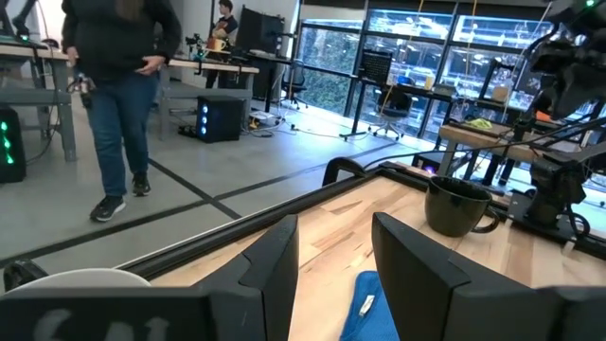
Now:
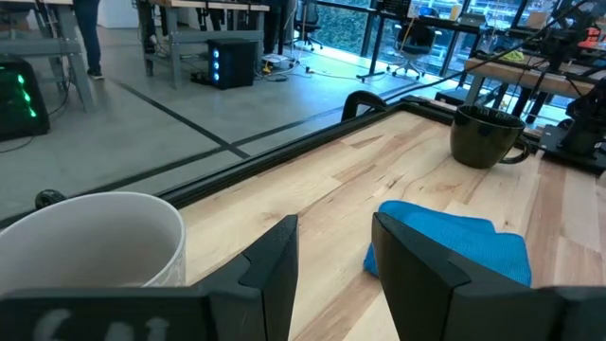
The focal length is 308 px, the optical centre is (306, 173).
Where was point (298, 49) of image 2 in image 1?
[285, 107]
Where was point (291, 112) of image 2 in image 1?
[275, 167]
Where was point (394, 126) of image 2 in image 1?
[372, 192]
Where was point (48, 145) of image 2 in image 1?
[21, 193]
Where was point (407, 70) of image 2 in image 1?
[387, 131]
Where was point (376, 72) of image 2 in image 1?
[358, 132]
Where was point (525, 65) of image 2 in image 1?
[493, 134]
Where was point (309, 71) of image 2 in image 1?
[294, 128]
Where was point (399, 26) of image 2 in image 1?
[379, 92]
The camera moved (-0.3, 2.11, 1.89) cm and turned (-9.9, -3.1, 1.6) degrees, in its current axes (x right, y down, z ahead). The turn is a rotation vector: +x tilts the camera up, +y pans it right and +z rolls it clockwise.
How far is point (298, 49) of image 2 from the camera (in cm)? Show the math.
Match in image 1: (285, 107)
Lens distortion: small
Corrected for the turn = (285, 107) rotated by (9.9, 3.1, -1.6) degrees = (298, 49)
Parallax in x = 298 − 298 = 0 px, too small to triangulate
Estimated depth ≈ 579.7 cm
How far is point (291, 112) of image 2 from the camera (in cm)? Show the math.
Match in image 1: (275, 167)
Lens distortion: small
Corrected for the turn = (275, 167) rotated by (9.9, 3.1, -1.6) degrees = (290, 114)
Parallax in y = 114 − 112 = 2 px, too small to triangulate
Estimated depth ≈ 318.0 cm
